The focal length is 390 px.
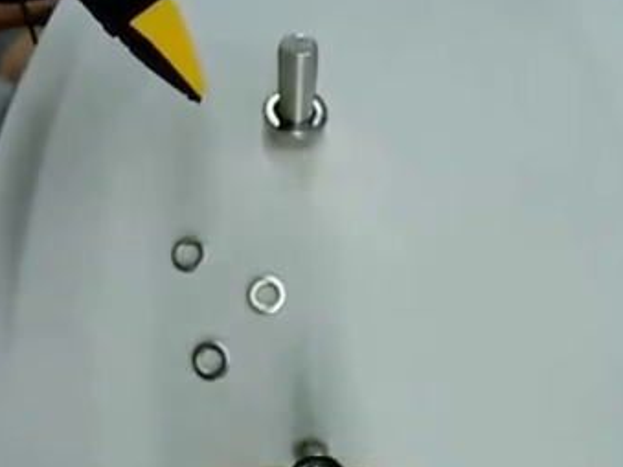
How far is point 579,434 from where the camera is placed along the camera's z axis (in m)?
0.17

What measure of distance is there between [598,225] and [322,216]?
0.648 feet

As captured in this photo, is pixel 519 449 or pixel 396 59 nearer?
pixel 519 449

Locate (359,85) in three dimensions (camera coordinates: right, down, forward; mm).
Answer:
(32, -102, 251)

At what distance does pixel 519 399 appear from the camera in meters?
0.17

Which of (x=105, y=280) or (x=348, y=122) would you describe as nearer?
(x=105, y=280)

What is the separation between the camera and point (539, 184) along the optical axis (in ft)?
0.76

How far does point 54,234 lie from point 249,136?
0.13 m

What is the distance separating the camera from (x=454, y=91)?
10.14 inches

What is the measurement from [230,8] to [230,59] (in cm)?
7.3

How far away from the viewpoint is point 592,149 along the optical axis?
0.828 feet

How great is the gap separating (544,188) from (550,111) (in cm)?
8.4

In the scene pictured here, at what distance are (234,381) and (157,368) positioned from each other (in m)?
0.04

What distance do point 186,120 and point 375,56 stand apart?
0.465 ft

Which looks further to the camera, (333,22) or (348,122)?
(333,22)

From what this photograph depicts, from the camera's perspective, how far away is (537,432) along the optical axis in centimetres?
16.7

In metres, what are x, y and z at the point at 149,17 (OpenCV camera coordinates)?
(-0.065, -0.094, 0.135)

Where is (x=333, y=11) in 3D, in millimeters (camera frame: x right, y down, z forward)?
(19, -186, 287)

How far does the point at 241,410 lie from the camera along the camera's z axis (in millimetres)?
168

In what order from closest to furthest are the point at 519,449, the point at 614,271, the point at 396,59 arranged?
1. the point at 519,449
2. the point at 614,271
3. the point at 396,59

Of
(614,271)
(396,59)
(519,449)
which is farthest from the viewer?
(396,59)

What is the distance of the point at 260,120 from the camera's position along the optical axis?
235 millimetres

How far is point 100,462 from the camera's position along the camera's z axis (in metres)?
0.15
